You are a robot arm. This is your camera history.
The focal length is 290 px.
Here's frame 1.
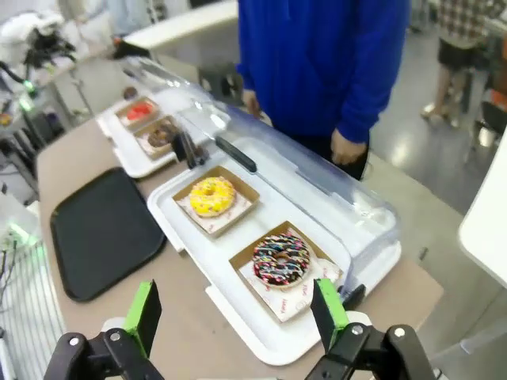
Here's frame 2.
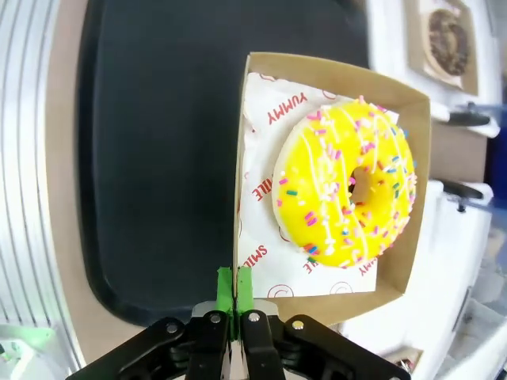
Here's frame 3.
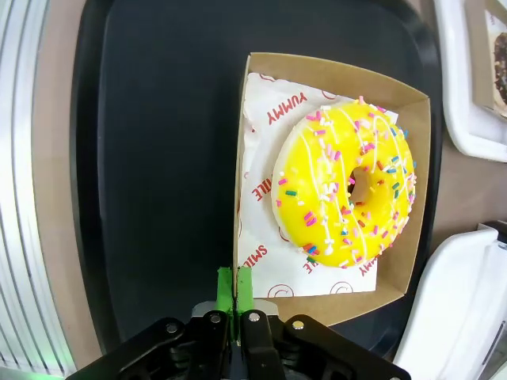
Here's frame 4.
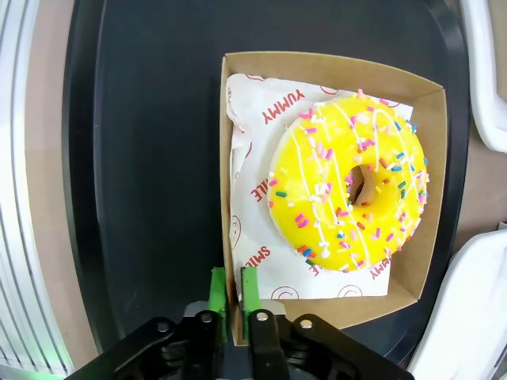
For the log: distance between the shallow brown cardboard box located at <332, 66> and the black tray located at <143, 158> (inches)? 4.2
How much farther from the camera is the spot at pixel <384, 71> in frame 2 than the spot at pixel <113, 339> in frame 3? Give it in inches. 2.9
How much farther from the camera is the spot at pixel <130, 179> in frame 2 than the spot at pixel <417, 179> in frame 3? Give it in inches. 2.8
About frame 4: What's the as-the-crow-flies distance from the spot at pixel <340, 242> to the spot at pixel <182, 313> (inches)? 4.3
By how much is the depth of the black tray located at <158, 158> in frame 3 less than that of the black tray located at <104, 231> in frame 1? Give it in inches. 16.8
